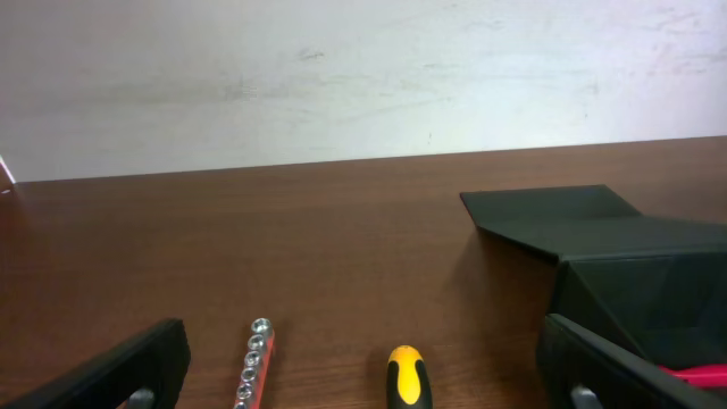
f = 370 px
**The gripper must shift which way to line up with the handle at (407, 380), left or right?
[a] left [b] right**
b

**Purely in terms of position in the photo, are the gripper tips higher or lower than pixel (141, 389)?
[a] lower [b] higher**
b

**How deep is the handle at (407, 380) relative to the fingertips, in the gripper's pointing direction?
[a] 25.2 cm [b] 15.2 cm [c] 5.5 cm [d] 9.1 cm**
d

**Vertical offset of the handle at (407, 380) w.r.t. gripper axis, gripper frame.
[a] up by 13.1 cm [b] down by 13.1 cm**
b

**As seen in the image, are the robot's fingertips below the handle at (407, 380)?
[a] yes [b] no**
b

